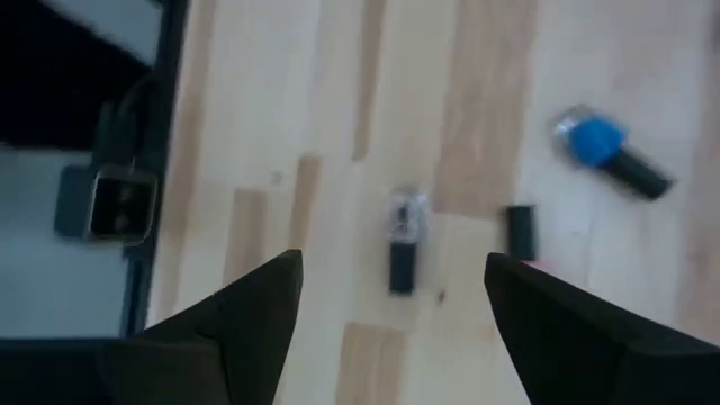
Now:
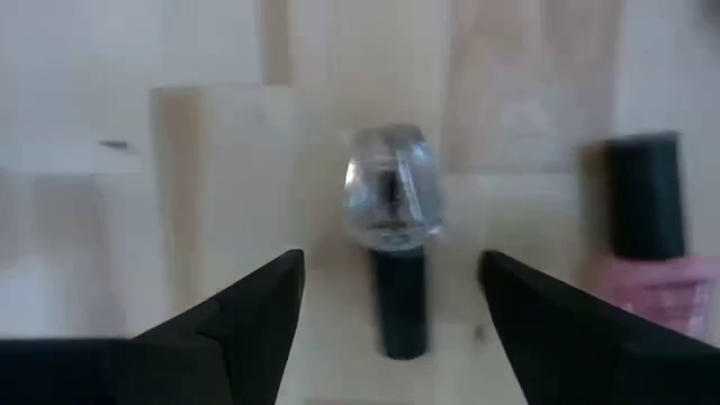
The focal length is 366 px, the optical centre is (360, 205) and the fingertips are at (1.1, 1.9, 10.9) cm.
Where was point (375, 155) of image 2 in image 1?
[398, 199]
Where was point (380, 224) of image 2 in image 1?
[396, 229]
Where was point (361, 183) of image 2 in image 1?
[390, 211]
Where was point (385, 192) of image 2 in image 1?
[400, 215]
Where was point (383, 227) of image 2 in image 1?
[397, 231]
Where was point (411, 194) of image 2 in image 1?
[412, 217]
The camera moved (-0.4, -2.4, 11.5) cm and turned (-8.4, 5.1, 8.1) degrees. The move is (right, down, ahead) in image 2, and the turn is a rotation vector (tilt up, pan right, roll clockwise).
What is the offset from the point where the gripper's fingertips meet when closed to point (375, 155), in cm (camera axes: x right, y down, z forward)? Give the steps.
Same point in image 1: (398, 199)
Lens distortion: small, but the parallax is too slight for a reliable depth
Depth by eye ≈ 9.9 cm
Right of the camera = (x - centre x) × depth / focal length = (375 - 360) × 9.9 / 366 = 0.4 cm
Down from the camera = (y - centre y) × depth / focal length = (155 - 205) × 9.9 / 366 = -1.4 cm
Offset = (right, down, depth) - fingertips = (0.4, -1.4, 9.9) - (1.1, 1.9, 10.9) = (-0.7, -3.3, -1.0) cm
Would closing now pinch that exact spot? no
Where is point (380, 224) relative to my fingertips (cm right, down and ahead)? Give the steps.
Same point in image 1: (396, 229)
Lens distortion: small
With the camera's turn undone = (396, 229) rotated by (8.4, -5.1, -8.1) degrees = (363, 172)
Disparity in y = 172 - 224 = -52 px
Pixels from centre = 172 - 205 = -33 px
Depth = (focal length × move down - pixels from centre × move ahead) / disparity = (366 × (-2.4) - (-33) × 11.5) / (-52) = (-878.4 - (-379.5)) / (-52) = -498.9 / (-52) = 9.6 cm
Right of the camera = (x - centre x) × depth / focal length = (380 - 360) × 9.6 / 366 = 0.5 cm
Down from the camera = (y - centre y) × depth / focal length = (224 - 205) × 9.6 / 366 = 0.5 cm
Offset = (right, down, depth) - fingertips = (0.5, 0.5, 9.6) - (1.1, 1.9, 10.9) = (-0.6, -1.4, -1.3) cm
Would closing now pinch that exact spot? maybe
